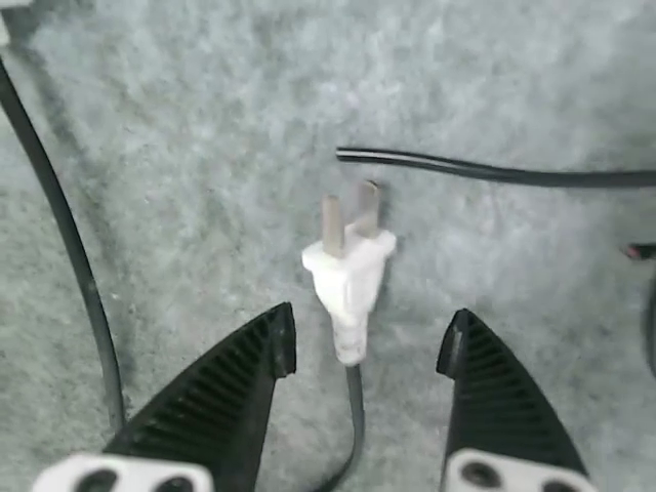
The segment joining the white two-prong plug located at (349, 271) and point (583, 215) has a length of 6.4 centimetres.
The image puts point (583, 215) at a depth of 12.3 centimetres.
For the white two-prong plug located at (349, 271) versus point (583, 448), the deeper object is point (583, 448).
